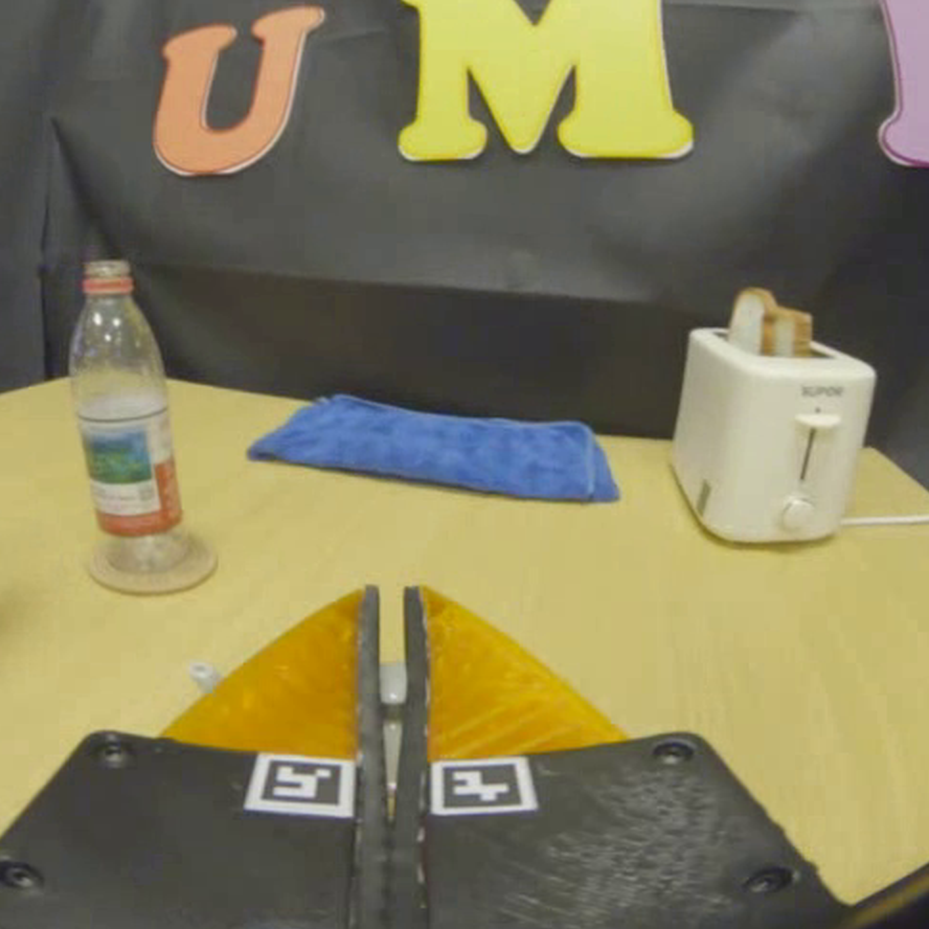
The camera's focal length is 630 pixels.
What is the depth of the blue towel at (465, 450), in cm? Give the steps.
Physical size: about 35.3 cm
Edge pixels: (279, 428), (608, 467)
Size in pixels = sqrt((608 - 279)^2 + (467 - 428)^2) = 331 px
Distance from the camera = focal length * physical size / size in pixels = 630 * 35.3 / 331 = 67.2 cm
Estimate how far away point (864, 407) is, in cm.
37.6
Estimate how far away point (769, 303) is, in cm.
47.9
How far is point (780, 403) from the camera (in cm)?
39.7
